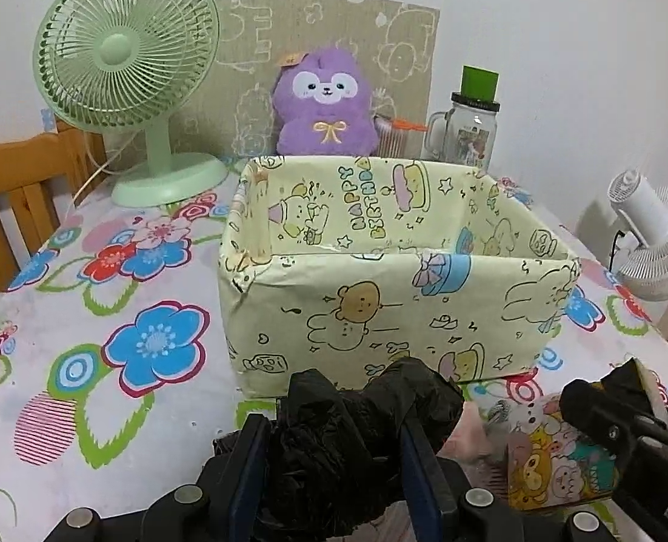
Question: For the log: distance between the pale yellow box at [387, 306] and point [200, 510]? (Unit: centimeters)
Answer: 12.5

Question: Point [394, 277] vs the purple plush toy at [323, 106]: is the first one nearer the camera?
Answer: yes

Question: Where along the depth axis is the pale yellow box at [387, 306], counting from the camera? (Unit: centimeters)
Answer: 17.1

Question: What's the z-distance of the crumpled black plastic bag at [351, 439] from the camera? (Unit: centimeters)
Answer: 10.0

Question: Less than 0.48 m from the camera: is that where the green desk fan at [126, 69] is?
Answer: yes

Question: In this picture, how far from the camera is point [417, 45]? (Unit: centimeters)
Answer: 53.0

